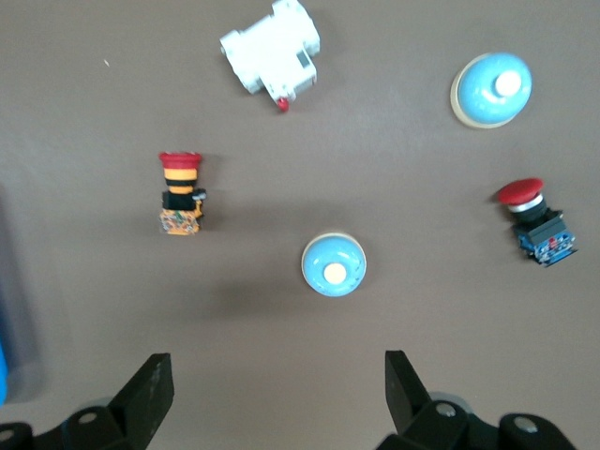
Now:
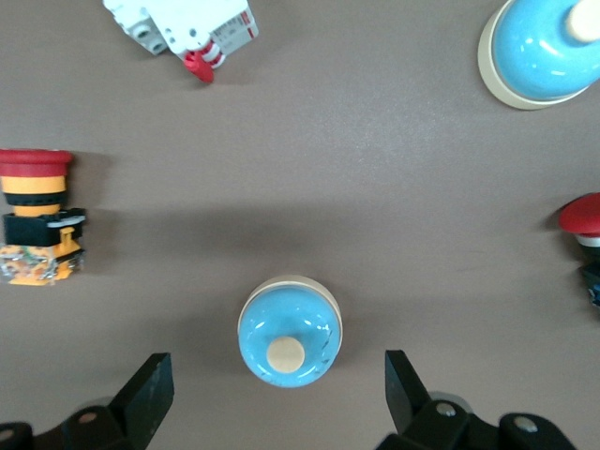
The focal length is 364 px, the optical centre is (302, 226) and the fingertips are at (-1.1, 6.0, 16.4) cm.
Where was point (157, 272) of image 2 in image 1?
[250, 229]
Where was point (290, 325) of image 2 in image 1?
[336, 257]
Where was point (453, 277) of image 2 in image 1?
[433, 232]
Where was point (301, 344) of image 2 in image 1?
[344, 267]
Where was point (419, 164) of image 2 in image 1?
[414, 162]
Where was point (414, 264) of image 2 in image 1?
[409, 224]
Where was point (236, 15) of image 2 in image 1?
[309, 77]
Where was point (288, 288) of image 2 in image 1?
[333, 237]
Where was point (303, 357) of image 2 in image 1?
[345, 275]
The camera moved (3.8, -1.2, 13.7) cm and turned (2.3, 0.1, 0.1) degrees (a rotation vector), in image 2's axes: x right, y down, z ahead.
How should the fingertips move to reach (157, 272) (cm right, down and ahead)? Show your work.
Same point in image 1: (250, 229)
Lens distortion: small
With the camera's turn undone = (250, 229) rotated by (-2.3, -0.1, -0.1) degrees = (249, 244)
Parallax in x = 249 - 157 = 92 px
Pixels from centre = 249 - 302 = -53 px
Depth = (focal length · move right - pixels from centre · move ahead) / parallax = (364 · 3.8 - (-53) · 13.7) / 92 = (1383.2 - (-726.1)) / 92 = 2109.3 / 92 = 22.9 cm
Right of the camera = (x - centre x) · depth / focal length = (157 - 302) · 22.9 / 364 = -9.1 cm
Down from the camera = (y - centre y) · depth / focal length = (272 - 226) · 22.9 / 364 = 2.9 cm
From the fingertips = (right, down, depth) - fingertips = (-9.1, 2.9, 22.9) - (-1.1, 6.0, 16.4) = (-8.0, -3.1, 6.5) cm
Between the fingers? no
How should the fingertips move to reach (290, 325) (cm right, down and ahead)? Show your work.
Same point in image 1: (336, 257)
Lens distortion: small
With the camera's turn undone = (336, 257) rotated by (-2.3, -0.1, -0.1) degrees = (336, 272)
Parallax in y = 272 - 325 = -53 px
Pixels from centre = 272 - 226 = 46 px
Depth = (focal length · move down - pixels from centre · move ahead) / parallax = (364 · (-1.2) - 46 · 13.7) / (-53) = (-436.8 - 630.2) / (-53) = -1067 / (-53) = 20.1 cm
Right of the camera = (x - centre x) · depth / focal length = (290 - 302) · 20.1 / 364 = -0.7 cm
Down from the camera = (y - centre y) · depth / focal length = (325 - 226) · 20.1 / 364 = 5.5 cm
From the fingertips = (right, down, depth) - fingertips = (-0.7, 5.5, 20.1) - (-1.1, 6.0, 16.4) = (0.4, -0.5, 3.7) cm
Between the fingers? no
